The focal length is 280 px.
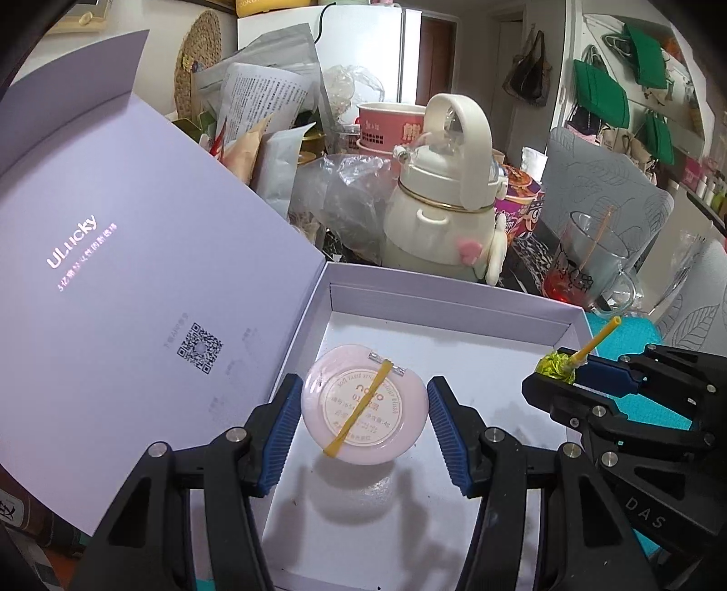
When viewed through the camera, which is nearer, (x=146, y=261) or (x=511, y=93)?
(x=146, y=261)

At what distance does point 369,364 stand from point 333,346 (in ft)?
0.35

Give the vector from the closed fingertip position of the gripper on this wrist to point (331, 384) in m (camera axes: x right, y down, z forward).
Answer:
(-0.012, -0.003, -0.018)

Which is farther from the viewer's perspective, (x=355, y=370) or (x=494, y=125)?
(x=494, y=125)

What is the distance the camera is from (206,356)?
117 mm

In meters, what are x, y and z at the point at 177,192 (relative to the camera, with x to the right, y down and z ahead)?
(-0.107, -0.067, 0.126)

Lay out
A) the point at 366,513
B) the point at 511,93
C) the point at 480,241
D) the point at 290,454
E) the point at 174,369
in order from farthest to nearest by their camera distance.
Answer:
the point at 511,93 → the point at 480,241 → the point at 290,454 → the point at 366,513 → the point at 174,369

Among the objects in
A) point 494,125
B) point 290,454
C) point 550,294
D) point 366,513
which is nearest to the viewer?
point 366,513

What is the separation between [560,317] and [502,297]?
62 millimetres

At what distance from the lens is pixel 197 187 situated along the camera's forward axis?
138 mm

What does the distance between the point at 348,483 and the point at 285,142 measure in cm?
26.2

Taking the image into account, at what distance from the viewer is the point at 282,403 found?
95 mm

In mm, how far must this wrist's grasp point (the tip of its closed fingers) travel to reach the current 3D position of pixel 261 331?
61

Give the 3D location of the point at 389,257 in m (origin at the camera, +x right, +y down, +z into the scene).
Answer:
(0.024, -0.042, 0.234)

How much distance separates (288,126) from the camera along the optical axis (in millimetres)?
282

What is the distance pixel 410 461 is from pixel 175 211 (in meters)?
0.21

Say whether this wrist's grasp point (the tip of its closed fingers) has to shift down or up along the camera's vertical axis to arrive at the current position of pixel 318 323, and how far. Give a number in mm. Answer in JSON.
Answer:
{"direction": "up", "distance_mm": 23}

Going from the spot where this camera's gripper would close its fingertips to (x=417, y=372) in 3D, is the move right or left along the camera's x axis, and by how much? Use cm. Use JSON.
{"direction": "right", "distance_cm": 4.4}

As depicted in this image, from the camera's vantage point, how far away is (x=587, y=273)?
0.724ft

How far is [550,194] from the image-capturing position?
0.60 meters

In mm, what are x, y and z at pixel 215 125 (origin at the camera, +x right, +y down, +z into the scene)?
(-222, -275, 312)

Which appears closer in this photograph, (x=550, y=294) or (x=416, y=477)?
(x=416, y=477)

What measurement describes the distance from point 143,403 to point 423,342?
0.658 ft

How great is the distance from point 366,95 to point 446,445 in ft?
1.85

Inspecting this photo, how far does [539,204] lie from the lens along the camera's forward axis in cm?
34.0

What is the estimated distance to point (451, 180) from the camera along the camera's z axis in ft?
0.55

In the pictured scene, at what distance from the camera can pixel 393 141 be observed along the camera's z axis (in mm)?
223
